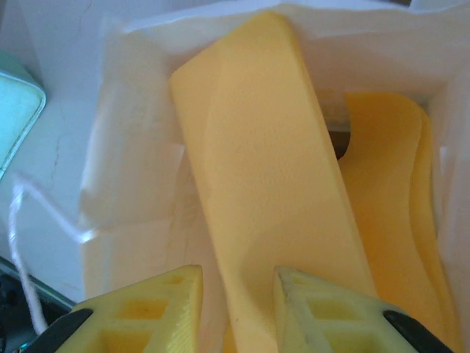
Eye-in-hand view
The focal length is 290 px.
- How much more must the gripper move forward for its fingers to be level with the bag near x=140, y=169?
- 0.03 m
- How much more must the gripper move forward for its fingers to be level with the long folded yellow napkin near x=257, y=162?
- 0.02 m
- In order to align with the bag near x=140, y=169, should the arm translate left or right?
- left
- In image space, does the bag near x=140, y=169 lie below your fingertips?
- no
